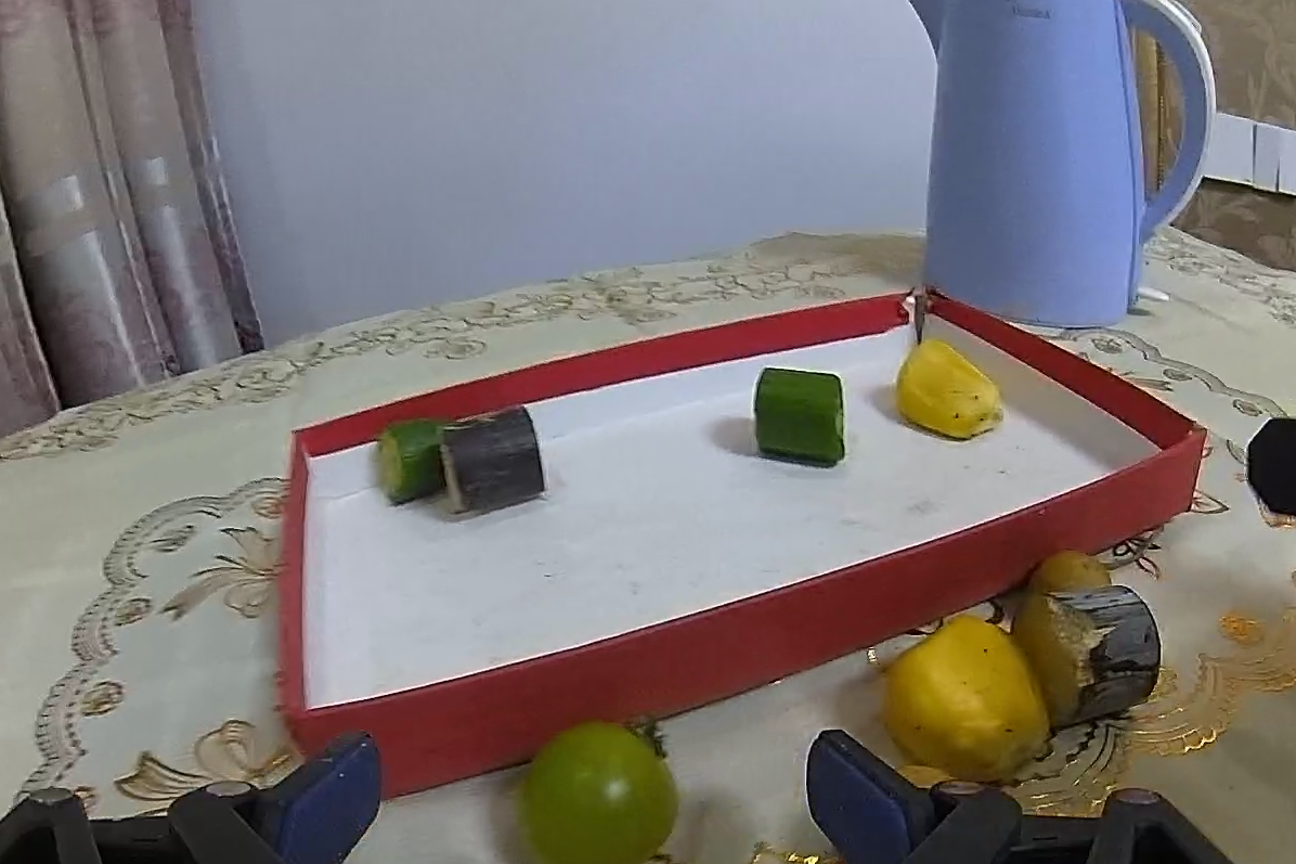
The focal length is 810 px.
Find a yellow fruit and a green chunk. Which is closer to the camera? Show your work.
Yellow fruit: pixel (967, 710), depth ≈ 17.3 cm
Green chunk: pixel (798, 407), depth ≈ 29.7 cm
Compare the depths: 17.3 < 29.7
Answer: yellow fruit
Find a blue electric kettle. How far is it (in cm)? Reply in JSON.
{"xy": [1045, 216], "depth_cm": 40.9}
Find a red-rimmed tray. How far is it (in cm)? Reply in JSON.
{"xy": [677, 568], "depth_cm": 26.3}
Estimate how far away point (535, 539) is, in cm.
28.6
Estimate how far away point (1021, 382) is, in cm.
32.8
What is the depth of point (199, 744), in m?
0.219
